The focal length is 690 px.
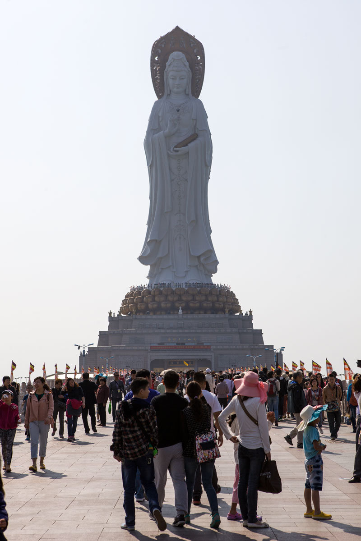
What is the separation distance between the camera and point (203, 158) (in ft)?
146

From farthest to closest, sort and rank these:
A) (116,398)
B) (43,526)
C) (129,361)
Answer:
(129,361) > (116,398) > (43,526)

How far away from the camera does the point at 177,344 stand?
41.2 m

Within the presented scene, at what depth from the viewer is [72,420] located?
1289 cm

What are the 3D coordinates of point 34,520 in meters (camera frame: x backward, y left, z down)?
(-6.22, 1.31, 2.26)

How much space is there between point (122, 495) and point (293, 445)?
4.76 m

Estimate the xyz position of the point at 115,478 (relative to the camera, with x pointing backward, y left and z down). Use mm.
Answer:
(-8617, 809, 2596)

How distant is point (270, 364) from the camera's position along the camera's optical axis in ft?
136

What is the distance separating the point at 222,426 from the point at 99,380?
10032 millimetres

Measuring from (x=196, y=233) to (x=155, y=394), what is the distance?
1469 inches

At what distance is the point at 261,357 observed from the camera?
40688 millimetres

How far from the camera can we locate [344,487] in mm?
7766

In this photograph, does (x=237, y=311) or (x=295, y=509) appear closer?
(x=295, y=509)

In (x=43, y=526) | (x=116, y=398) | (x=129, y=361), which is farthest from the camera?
(x=129, y=361)

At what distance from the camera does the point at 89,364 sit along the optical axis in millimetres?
42000

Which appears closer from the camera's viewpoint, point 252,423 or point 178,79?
point 252,423

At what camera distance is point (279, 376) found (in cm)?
1591

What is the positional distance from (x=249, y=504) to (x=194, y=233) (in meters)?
38.7

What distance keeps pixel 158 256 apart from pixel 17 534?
39.0 metres

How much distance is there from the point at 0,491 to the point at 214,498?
2.99 meters

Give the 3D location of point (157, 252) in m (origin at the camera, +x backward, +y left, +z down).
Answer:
(-44.84, 1.51, -1.19)

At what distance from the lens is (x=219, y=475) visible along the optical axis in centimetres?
873
